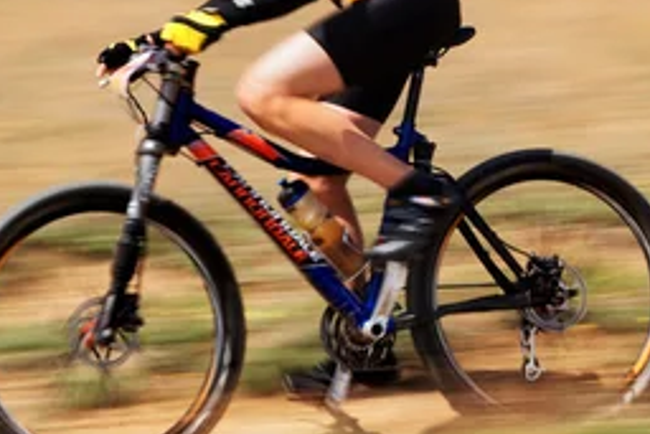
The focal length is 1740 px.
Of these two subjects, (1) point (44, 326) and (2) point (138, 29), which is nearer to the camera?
(1) point (44, 326)

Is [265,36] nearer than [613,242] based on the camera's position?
No

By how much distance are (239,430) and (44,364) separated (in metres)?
0.82

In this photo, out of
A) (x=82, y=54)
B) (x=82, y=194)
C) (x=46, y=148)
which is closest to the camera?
(x=82, y=194)

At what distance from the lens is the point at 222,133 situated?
5371 millimetres

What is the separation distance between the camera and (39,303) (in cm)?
522

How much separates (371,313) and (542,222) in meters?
0.69

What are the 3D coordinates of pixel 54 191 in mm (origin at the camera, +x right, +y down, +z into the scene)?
(-795, -73, 5086)

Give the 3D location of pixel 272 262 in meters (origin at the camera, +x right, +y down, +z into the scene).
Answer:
(-0.23, 0.20, 7.64)

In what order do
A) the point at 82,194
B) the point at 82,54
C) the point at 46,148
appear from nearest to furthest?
the point at 82,194
the point at 46,148
the point at 82,54

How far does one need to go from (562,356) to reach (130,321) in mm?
1580

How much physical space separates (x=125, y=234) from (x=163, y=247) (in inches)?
5.3

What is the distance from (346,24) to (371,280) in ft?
2.73

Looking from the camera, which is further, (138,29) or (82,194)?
(138,29)

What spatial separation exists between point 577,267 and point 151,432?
1.56 m

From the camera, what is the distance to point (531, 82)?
37.1 feet

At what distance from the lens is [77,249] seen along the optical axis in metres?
5.16

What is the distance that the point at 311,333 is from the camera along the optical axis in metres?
6.66

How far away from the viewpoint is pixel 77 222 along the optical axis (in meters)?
5.16

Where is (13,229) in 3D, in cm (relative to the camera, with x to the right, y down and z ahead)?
(-90, 4, 500)

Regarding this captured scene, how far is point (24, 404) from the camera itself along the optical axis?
528 centimetres

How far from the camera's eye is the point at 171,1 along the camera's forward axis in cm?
1413

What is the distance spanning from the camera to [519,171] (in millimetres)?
5664
